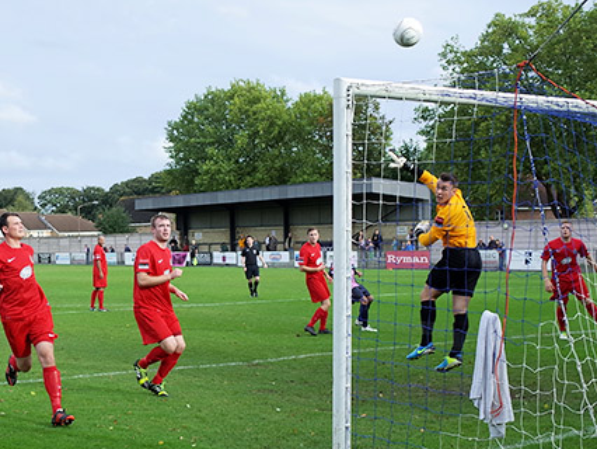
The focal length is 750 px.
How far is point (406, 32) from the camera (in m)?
5.973
